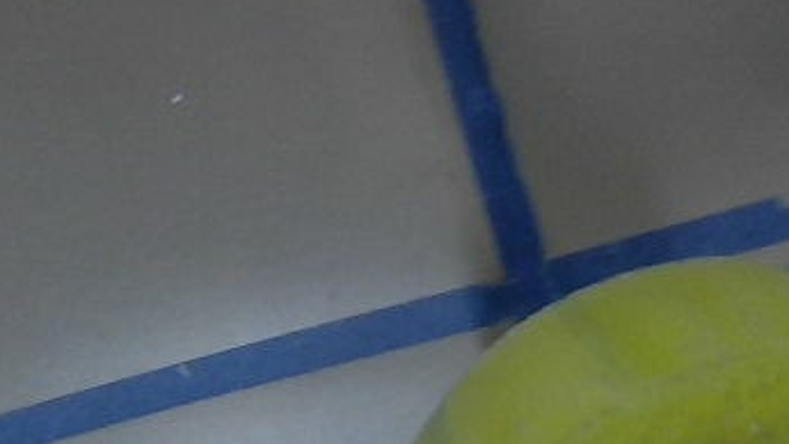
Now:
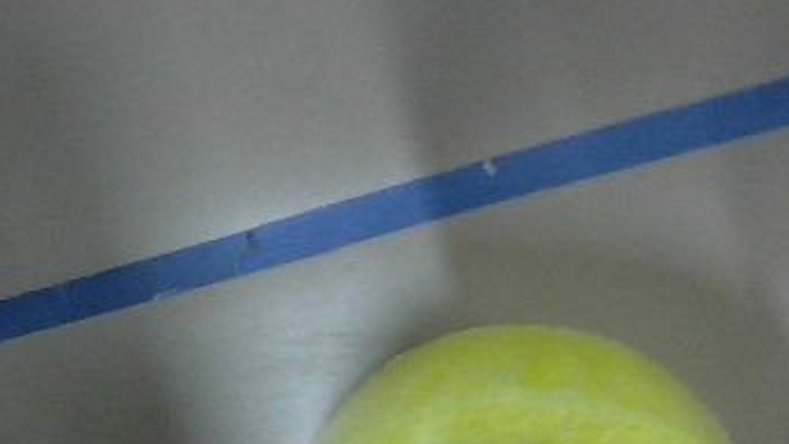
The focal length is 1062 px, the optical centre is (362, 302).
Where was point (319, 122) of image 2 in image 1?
[18, 330]
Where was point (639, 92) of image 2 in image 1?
[317, 303]
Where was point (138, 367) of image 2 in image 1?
out of view
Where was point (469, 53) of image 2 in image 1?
[155, 268]
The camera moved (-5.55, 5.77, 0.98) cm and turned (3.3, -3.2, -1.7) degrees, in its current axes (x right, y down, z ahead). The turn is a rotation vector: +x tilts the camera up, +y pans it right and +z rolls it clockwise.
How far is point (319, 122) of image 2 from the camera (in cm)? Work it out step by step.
Match in image 1: (18, 330)
Lens distortion: small
With the camera's turn undone = (18, 330) rotated by (-3.3, 3.2, 1.7) degrees = (80, 381)
Shift in y = 381 - 122 = 259 px
Pixels from centre = 381 - 302 = 79 px
Depth = (focal length · move down - pixels from centre · move ahead) / shift = (1062 · 5.77 - 79 · 0.98) / 259 = (6127.74 - 77.42) / 259 = 6050.32 / 259 = 23.4 cm
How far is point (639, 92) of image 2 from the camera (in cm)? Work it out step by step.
Match in image 1: (317, 303)
Lens distortion: small
With the camera's turn undone = (317, 303) rotated by (-3.3, 3.2, 1.7) degrees = (375, 364)
Shift in y = 364 - 92 = 272 px
Pixels from centre = 364 - 302 = 62 px
Depth = (focal length · move down - pixels from centre · move ahead) / shift = (1062 · 5.77 - 62 · 0.98) / 272 = (6127.74 - 60.76) / 272 = 6066.98 / 272 = 22.3 cm
